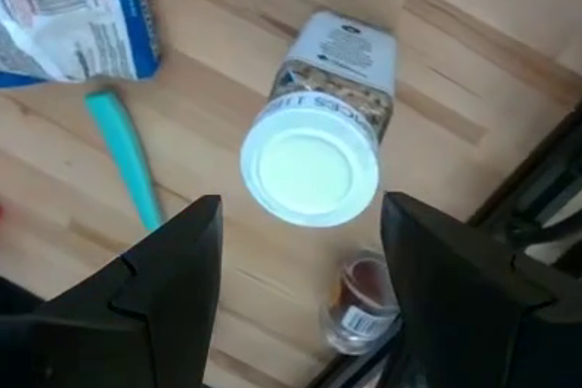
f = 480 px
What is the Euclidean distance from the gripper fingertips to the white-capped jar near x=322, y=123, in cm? Approximately 4.1 cm.
